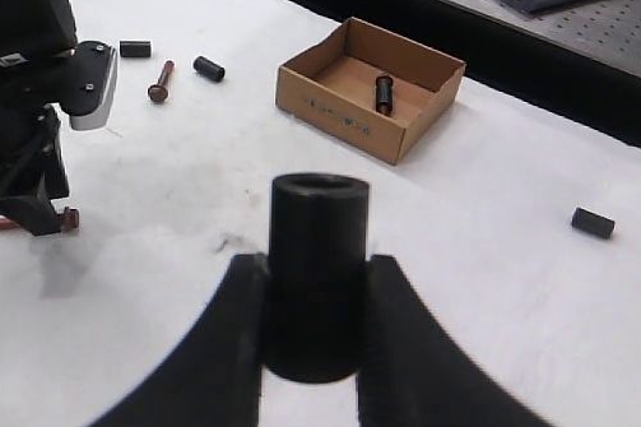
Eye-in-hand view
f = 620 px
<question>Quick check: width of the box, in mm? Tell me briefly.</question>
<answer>It measures about 164 mm.</answer>
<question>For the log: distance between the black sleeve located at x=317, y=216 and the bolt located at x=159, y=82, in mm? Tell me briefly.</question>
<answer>Looks like 584 mm.</answer>
